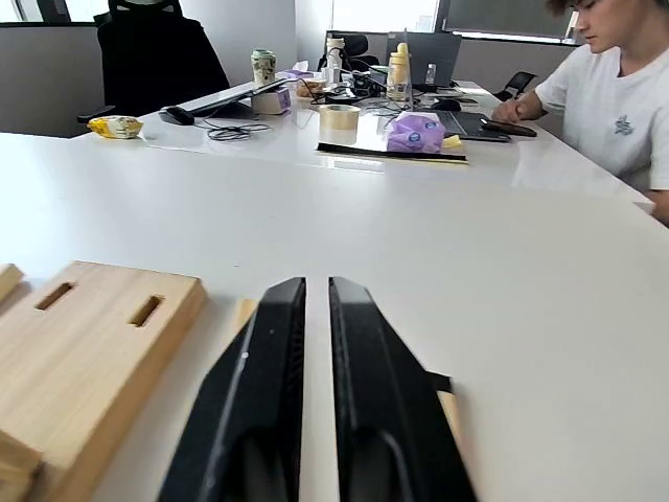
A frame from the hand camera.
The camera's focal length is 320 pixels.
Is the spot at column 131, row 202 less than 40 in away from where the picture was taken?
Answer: Yes
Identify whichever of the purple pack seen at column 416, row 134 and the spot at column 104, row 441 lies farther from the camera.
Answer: The purple pack seen at column 416, row 134
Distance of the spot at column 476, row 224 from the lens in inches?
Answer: Approx. 17.4 in
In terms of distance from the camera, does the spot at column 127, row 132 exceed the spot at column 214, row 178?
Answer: Yes
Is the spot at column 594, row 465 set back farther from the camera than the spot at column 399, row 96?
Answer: No
